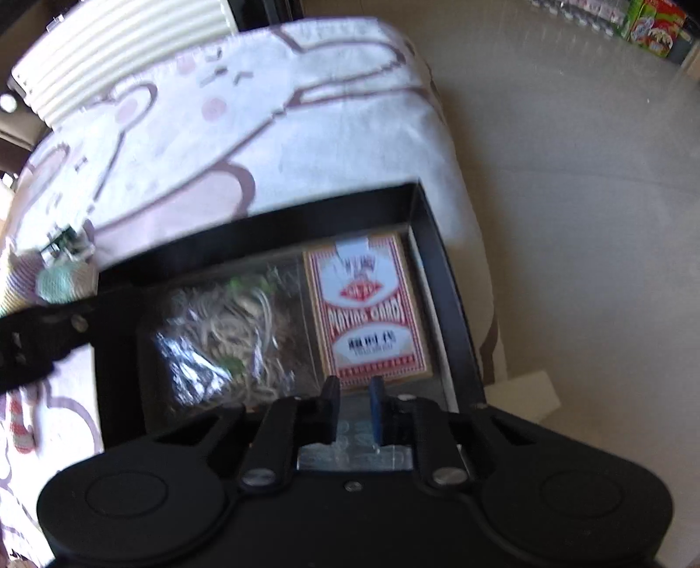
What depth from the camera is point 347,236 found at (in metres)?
0.191

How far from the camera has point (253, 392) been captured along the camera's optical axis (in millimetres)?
169

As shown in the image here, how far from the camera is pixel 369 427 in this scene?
0.557ft

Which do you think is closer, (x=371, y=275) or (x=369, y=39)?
(x=371, y=275)

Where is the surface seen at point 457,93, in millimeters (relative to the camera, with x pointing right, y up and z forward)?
(176, 367, 465)

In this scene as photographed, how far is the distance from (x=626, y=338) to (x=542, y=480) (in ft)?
1.466

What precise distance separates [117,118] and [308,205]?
0.379m

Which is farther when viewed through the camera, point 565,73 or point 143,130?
point 565,73

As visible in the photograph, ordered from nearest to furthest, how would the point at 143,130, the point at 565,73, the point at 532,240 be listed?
the point at 143,130, the point at 532,240, the point at 565,73

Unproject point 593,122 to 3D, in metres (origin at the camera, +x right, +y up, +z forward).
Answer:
(0.466, 0.358, 0.441)

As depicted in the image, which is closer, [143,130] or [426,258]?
[426,258]

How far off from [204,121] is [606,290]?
0.536m

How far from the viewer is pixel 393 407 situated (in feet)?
0.310

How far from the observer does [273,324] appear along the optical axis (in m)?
0.177

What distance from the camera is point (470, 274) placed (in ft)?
0.718

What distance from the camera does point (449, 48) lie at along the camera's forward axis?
510 mm

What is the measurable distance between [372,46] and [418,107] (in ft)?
0.384

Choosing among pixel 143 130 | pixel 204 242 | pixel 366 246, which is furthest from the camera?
pixel 143 130

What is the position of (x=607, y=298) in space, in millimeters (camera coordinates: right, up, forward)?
(347, 7, 355)

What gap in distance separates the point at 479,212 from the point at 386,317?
29.1 centimetres

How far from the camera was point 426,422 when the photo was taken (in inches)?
3.06

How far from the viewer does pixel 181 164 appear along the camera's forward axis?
0.250 metres

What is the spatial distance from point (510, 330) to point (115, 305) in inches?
15.05
